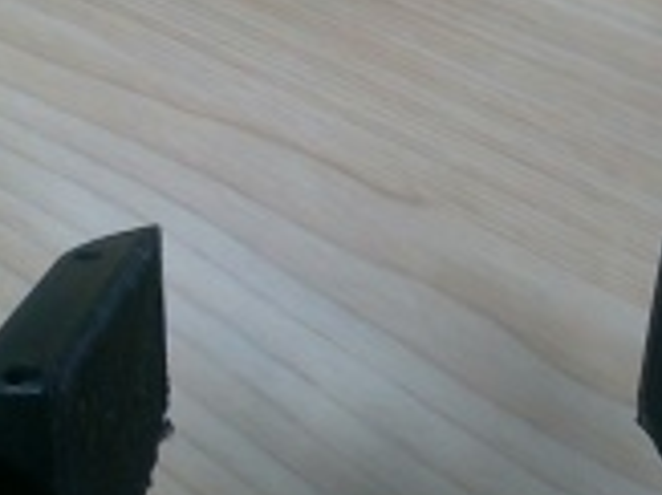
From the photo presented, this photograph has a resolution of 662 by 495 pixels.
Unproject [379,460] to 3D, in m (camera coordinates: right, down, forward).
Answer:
(0.008, 0.035, 0.144)

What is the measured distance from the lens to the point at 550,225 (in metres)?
0.171

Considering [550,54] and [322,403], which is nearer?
[322,403]

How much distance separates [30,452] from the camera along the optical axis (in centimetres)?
6.9

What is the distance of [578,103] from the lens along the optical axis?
0.188 m

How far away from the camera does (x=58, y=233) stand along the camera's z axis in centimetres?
16.6

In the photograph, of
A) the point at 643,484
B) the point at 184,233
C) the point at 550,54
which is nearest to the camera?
the point at 643,484

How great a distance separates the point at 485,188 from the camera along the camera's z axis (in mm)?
175

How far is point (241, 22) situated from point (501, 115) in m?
0.062

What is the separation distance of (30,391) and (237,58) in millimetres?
135

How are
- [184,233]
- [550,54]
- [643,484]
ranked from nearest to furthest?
[643,484], [184,233], [550,54]

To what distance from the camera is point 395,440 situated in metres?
0.146

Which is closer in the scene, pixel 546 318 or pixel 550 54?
pixel 546 318

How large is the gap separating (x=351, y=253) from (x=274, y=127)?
3.4 centimetres

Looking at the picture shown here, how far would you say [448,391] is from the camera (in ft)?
0.495

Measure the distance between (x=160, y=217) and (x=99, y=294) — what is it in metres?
0.086

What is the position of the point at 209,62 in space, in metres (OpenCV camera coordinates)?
(-0.026, -0.040, 0.191)

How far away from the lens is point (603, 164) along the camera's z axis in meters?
0.179

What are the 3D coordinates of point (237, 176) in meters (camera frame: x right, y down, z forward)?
(-0.018, -0.014, 0.175)

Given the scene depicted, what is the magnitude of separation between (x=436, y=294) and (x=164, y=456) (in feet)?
0.184

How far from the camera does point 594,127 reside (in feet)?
0.605
